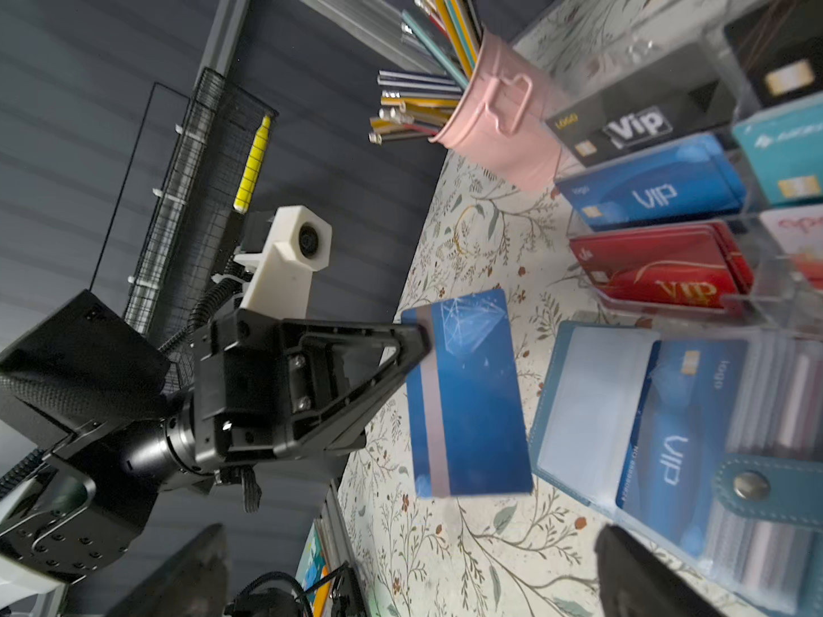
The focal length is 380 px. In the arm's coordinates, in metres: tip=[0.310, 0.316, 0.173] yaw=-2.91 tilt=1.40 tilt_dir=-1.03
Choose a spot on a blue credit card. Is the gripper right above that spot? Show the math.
Blue credit card: pixel (692, 377)
Where the gripper would land: (724, 598)
Gap right in the image: about 0.031 m, ignoring height (the point only appears left of the landing spot because of the viewpoint)
Gap up in the image: about 0.077 m
Image right, in the arm's axes = (cos(yaw), sin(yaw)) = (cos(-2.91), sin(-2.91)) = (-0.973, -0.230)
Image up, in the arm's axes = (-sin(yaw), cos(yaw)) = (0.230, -0.973)
Move = gap right * image right + gap up * image up = 0.031 * (-0.973, -0.230) + 0.077 * (0.230, -0.973) = (-0.012, -0.082) m
Goal = tip + move = (0.310, 0.316) + (-0.012, -0.082) = (0.298, 0.234) m
Length of the move = sqrt((-0.012)^2 + (-0.082)^2) = 0.083 m
Lined up (within 0.02 m)? 0.083 >= 0.02, so no
